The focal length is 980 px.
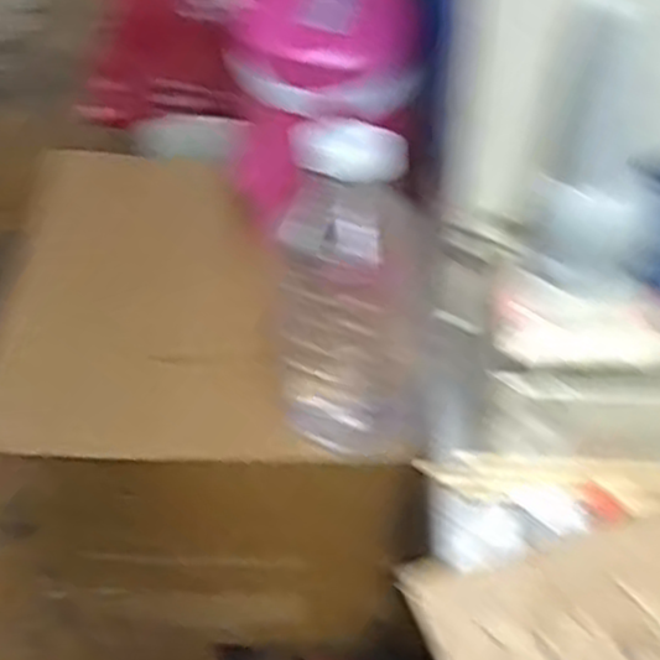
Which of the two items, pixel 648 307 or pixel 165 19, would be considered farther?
pixel 165 19

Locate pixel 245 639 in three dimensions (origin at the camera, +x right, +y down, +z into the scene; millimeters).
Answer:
(-77, 283, 915)

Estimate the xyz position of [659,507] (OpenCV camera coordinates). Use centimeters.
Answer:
(18.3, 9.7, 54.2)

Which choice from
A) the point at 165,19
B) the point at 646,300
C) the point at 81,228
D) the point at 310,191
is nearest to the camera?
the point at 646,300

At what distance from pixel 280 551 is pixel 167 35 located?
51.6 centimetres

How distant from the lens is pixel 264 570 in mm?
823

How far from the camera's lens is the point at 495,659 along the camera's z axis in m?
0.49

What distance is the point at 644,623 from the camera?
0.50 meters

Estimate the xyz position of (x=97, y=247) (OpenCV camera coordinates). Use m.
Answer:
(-0.200, -0.072, 0.844)

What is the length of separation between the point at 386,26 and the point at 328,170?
0.460 ft

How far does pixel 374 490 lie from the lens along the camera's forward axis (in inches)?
28.72

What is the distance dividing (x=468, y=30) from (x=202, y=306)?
0.39 meters

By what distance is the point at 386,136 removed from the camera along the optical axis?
59.8 centimetres

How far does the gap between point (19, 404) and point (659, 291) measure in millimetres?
484

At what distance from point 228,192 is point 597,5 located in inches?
17.59

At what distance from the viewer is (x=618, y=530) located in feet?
1.76

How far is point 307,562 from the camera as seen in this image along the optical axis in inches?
31.70

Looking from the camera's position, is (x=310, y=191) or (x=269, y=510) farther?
(x=269, y=510)

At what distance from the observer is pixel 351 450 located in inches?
27.60

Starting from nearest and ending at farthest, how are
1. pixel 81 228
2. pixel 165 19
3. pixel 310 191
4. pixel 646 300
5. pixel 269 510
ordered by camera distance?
pixel 646 300, pixel 310 191, pixel 269 510, pixel 81 228, pixel 165 19

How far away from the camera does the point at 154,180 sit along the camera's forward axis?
0.86m

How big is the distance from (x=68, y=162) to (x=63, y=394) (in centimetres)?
24.9
